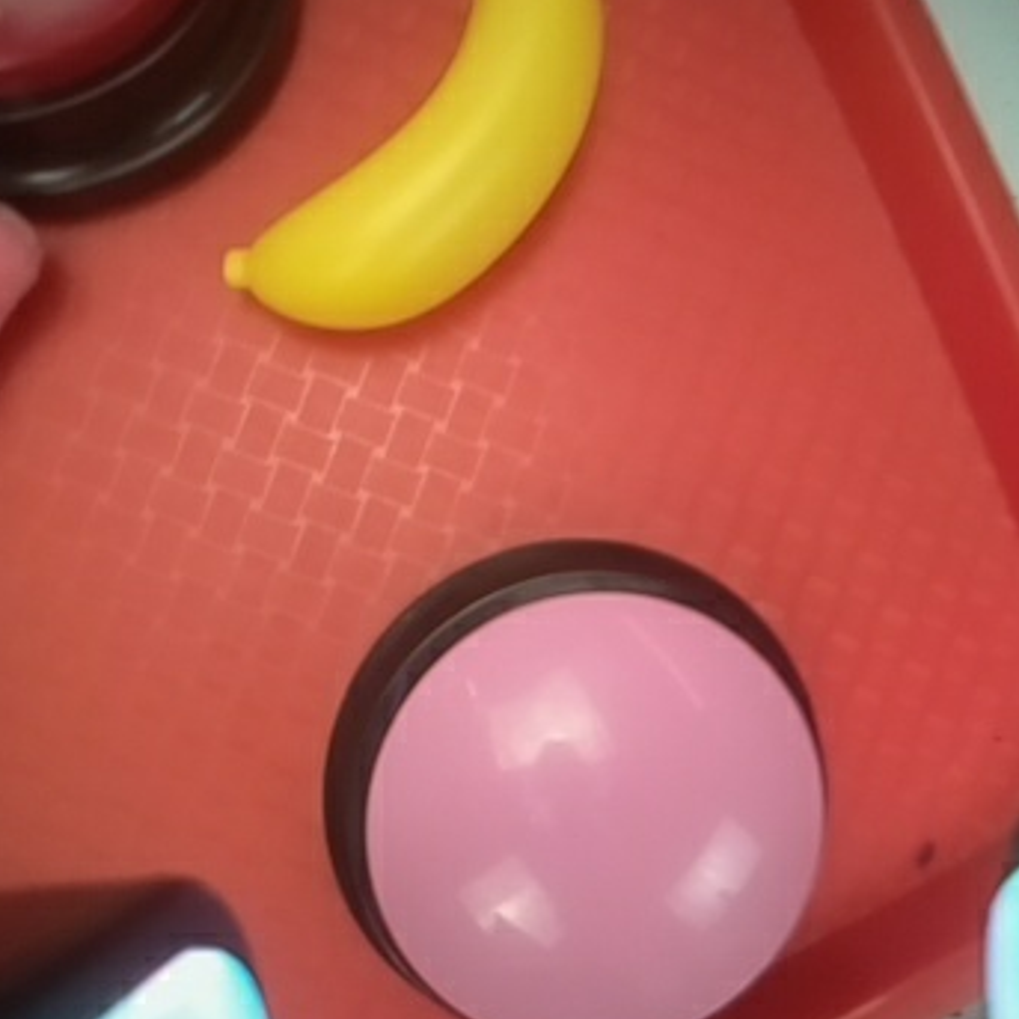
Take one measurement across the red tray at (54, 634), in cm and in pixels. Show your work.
True span ≈ 21.1 cm
Edge pixels: (122, 212), (952, 1011)
Apparent span = √((952 - 122)² + (1011 - 212)²) = 1152 px
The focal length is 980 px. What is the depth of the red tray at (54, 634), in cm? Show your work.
Depth = focal length · true span / apparent span = 980 · 21.1 / 1152 = 17.9 cm
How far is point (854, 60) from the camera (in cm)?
18.9
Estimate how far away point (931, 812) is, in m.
0.197
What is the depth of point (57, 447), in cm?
16.7
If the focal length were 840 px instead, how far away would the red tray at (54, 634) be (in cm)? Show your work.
Depth = focal length · true span / apparent span = 840 · 21.1 / 1152 = 15.4 cm
